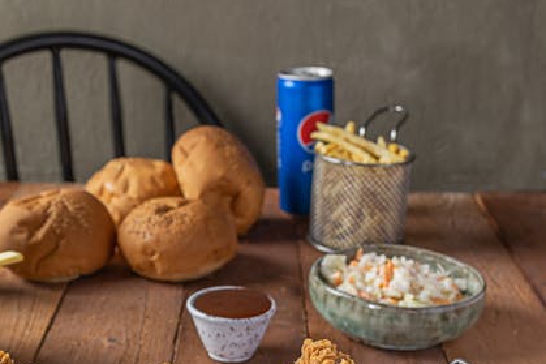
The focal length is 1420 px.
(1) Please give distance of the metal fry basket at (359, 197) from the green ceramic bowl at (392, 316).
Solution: 0.20 m
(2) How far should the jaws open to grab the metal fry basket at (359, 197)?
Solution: 0.09 m
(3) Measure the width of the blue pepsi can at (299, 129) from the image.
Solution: 0.05 m
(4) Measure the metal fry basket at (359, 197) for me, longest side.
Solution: 0.14 m
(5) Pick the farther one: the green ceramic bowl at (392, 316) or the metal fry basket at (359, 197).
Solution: the metal fry basket
